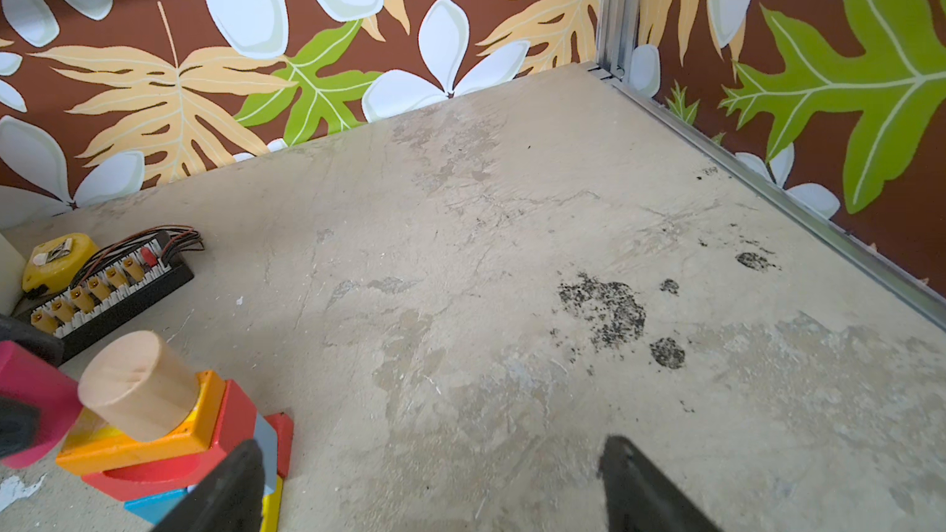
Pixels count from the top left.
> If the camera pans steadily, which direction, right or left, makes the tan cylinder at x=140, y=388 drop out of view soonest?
Right
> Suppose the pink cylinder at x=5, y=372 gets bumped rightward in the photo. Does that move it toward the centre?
Yes
